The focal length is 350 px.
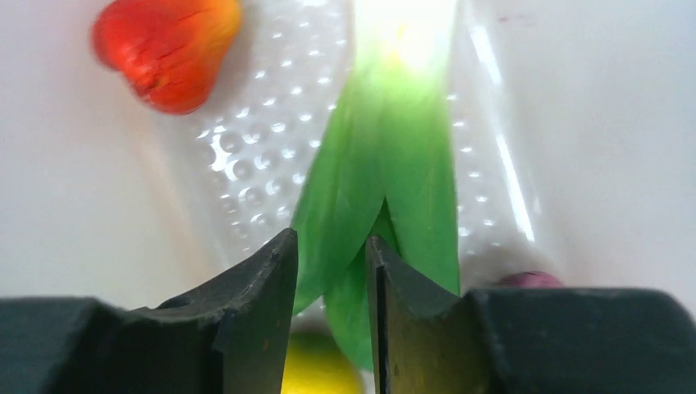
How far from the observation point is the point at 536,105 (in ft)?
0.748

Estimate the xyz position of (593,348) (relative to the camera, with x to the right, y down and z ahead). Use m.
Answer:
(0.022, 0.014, 0.031)

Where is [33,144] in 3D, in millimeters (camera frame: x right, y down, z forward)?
(-196, -32, 220)

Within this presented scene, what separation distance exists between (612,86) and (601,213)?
85mm

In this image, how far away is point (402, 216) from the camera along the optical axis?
0.173 m

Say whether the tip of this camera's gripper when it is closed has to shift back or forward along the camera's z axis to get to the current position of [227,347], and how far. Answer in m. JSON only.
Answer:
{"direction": "back", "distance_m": 0.082}

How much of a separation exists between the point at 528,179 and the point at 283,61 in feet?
0.580

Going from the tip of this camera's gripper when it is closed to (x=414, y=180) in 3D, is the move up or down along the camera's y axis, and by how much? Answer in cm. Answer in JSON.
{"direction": "up", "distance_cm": 2.5}

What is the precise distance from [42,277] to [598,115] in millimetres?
386

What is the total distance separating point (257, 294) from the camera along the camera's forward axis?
0.286ft

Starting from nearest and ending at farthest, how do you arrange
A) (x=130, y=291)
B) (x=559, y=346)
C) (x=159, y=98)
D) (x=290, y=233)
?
(x=559, y=346)
(x=290, y=233)
(x=159, y=98)
(x=130, y=291)

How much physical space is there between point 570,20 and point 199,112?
24.1 centimetres

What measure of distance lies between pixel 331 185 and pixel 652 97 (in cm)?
22.8

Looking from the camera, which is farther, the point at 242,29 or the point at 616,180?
the point at 616,180

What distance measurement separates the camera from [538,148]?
0.232 metres

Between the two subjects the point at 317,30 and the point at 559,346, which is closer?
the point at 559,346

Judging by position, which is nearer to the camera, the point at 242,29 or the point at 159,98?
the point at 159,98

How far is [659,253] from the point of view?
247 millimetres

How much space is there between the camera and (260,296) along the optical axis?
90 mm

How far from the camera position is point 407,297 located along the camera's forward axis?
7.7 centimetres

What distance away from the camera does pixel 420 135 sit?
183mm

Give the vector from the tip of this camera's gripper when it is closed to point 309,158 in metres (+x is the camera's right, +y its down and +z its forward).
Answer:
(-0.016, -0.041, 0.077)

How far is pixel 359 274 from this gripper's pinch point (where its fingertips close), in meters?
0.030

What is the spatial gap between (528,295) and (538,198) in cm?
23.1

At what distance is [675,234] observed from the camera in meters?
0.245

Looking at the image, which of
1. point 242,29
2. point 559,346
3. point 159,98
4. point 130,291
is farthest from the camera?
point 130,291

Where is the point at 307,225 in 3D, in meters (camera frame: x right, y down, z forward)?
(-0.017, 0.014, 0.164)
